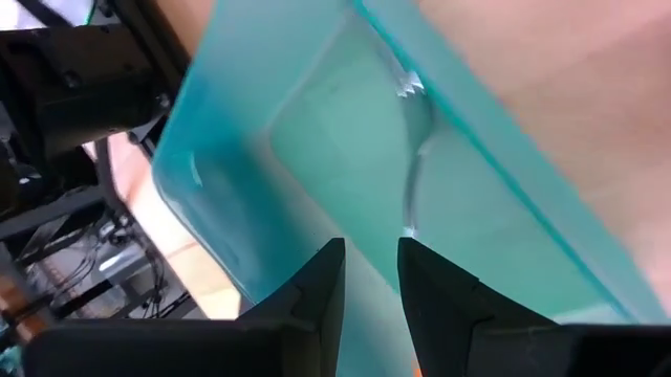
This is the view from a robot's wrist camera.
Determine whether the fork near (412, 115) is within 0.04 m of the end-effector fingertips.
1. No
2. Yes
1.
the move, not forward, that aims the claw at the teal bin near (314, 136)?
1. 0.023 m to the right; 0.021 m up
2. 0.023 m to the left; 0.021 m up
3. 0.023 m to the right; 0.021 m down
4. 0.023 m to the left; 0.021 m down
2.
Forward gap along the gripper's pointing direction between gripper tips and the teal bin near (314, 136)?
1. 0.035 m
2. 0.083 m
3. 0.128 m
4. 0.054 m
2.
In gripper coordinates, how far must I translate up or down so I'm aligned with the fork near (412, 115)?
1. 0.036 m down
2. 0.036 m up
2.
